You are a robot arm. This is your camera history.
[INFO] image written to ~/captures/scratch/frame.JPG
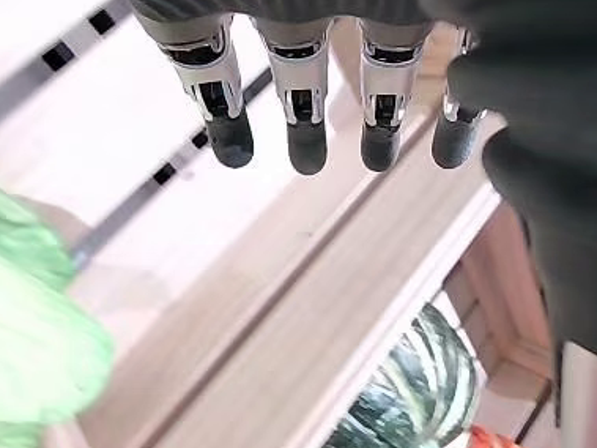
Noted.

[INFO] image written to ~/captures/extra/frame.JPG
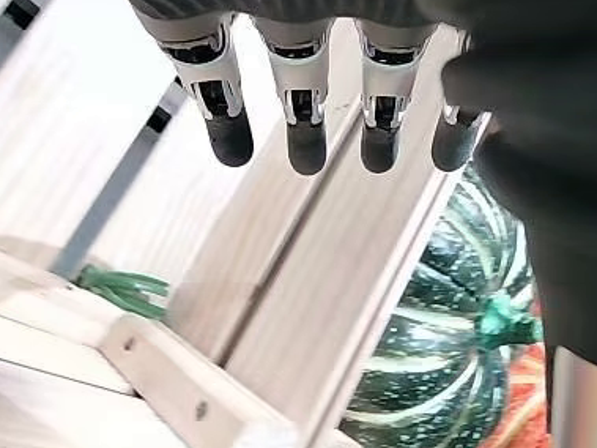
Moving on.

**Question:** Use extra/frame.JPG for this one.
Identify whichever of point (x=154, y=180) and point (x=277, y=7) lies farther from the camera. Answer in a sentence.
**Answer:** As for point (x=154, y=180) and point (x=277, y=7), the farther away is point (x=154, y=180).

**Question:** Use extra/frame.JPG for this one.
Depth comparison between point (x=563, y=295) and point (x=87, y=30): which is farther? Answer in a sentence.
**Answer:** Looking at point (x=563, y=295) and point (x=87, y=30), the one further back is point (x=87, y=30).

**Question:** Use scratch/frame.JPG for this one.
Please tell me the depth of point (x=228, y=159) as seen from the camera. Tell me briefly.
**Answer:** The camera depth at point (x=228, y=159) is 16.3 cm.

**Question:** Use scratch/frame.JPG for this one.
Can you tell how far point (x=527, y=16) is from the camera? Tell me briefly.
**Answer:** The z-distance from the camera to point (x=527, y=16) is 4.9 cm.

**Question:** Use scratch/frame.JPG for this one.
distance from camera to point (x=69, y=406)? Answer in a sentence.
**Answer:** As far as I can tell, point (x=69, y=406) is 17.9 cm from the camera.

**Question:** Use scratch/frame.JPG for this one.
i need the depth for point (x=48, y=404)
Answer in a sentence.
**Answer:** Seen from the camera, point (x=48, y=404) lies at a depth of 17.3 cm.

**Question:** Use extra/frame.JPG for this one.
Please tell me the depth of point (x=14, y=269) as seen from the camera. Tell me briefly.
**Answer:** The camera sees point (x=14, y=269) at a depth of 23.4 cm.

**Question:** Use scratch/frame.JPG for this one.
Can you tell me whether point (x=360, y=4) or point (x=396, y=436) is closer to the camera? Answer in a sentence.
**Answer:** When point (x=360, y=4) and point (x=396, y=436) are compared by distance to the camera, the closer is point (x=360, y=4).

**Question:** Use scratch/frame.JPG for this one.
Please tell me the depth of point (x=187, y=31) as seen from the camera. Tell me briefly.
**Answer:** The z-distance from the camera to point (x=187, y=31) is 11.0 cm.

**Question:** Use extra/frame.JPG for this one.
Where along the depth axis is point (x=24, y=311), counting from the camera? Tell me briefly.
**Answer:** Point (x=24, y=311) sits 22.6 cm from the camera.

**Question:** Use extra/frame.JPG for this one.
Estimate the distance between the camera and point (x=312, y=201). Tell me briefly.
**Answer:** The range from the camera to point (x=312, y=201) is 25.9 cm.

